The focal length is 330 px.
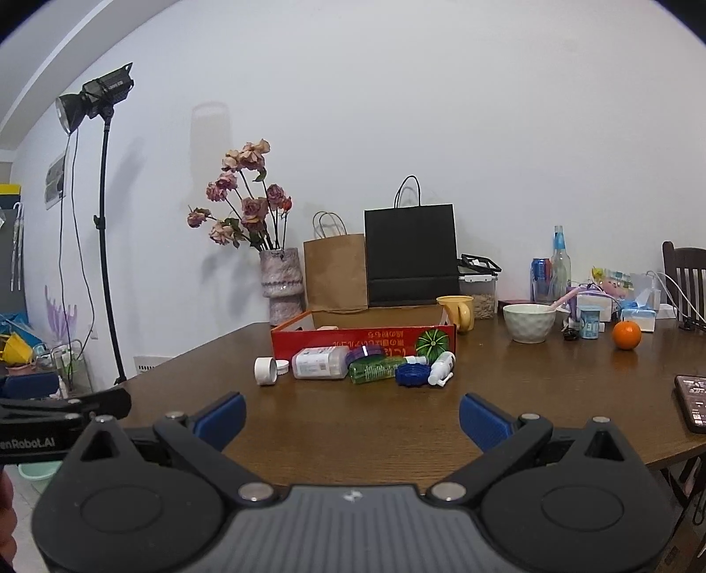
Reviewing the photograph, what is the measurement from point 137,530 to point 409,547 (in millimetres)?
45

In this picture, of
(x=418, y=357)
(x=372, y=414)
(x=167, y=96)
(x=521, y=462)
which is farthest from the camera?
(x=167, y=96)

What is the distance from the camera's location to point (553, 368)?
463 mm

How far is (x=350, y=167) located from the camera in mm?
975

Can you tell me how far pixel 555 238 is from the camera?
842 mm

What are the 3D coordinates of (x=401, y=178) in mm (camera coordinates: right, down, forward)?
(145, -436, 947)

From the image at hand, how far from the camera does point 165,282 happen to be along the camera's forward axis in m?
1.227

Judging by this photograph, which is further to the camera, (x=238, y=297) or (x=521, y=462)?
(x=238, y=297)

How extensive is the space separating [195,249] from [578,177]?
1.404 m

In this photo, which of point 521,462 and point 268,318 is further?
point 268,318

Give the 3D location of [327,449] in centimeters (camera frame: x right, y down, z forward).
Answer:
(-2.9, 13.7, 32.4)

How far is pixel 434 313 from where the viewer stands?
2.455 feet

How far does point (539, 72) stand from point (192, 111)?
4.443 feet

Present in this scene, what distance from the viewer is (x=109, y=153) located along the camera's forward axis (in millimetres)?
1191

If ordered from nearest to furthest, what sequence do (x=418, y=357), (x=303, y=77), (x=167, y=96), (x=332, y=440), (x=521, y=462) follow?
(x=521, y=462) → (x=332, y=440) → (x=418, y=357) → (x=303, y=77) → (x=167, y=96)

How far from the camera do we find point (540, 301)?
0.835m

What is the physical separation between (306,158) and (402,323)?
0.656 m

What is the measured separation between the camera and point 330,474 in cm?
28.2

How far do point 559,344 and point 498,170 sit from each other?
0.592 m

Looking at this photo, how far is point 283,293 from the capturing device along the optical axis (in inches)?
38.53

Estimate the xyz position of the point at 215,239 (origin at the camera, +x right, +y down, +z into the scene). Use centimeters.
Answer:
(-40.9, -23.2, 88.4)

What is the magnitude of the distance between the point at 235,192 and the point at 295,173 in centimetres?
23.8

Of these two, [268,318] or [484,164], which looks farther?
[268,318]
